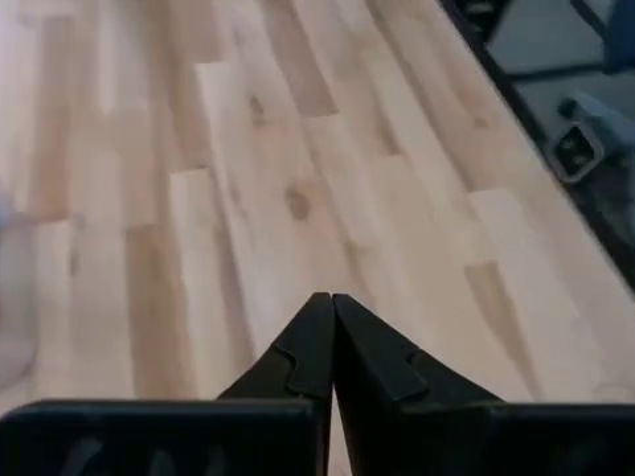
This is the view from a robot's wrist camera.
Of point x=258, y=226 and point x=128, y=378, the one with the larger depth is point x=258, y=226.
Of point x=162, y=138 and point x=66, y=29, the camera is closer to point x=162, y=138.
When point x=217, y=274 and point x=375, y=118 are compared by camera distance, the farther is point x=375, y=118.
From the viewpoint of this photo, point x=515, y=175 is 433 mm away.
